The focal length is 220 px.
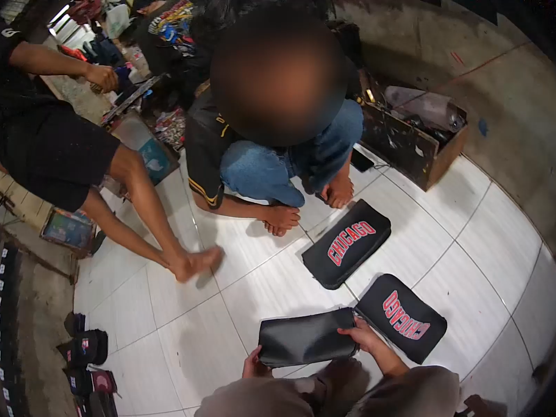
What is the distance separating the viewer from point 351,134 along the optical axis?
0.481 meters

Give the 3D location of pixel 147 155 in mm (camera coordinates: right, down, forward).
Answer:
(-912, -383, 1285)

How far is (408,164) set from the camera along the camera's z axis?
2.273 ft

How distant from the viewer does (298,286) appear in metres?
0.677

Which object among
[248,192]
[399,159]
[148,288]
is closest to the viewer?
[248,192]

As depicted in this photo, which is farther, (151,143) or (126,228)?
(151,143)

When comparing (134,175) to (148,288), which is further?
(148,288)

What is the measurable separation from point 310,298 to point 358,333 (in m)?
0.211

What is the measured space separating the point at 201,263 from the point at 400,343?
72.5cm

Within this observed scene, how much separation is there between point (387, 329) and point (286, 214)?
53.2cm

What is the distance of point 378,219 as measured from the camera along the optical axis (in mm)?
660

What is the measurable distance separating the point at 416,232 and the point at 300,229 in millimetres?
422

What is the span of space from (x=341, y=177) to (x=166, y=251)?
0.663 metres

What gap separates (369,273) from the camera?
615 millimetres

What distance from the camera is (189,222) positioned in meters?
1.024

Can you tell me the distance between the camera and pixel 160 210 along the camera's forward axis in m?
0.640

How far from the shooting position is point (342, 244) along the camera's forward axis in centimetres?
66.0

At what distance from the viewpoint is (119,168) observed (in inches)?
21.25

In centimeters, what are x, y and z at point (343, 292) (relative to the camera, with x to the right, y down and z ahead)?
(20.8, 26.2, 61.5)

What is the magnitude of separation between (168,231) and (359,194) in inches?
27.69

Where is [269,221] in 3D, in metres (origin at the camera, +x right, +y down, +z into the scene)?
(-0.032, 0.050, 0.812)

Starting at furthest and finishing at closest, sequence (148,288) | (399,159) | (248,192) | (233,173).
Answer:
(148,288) > (399,159) > (248,192) > (233,173)
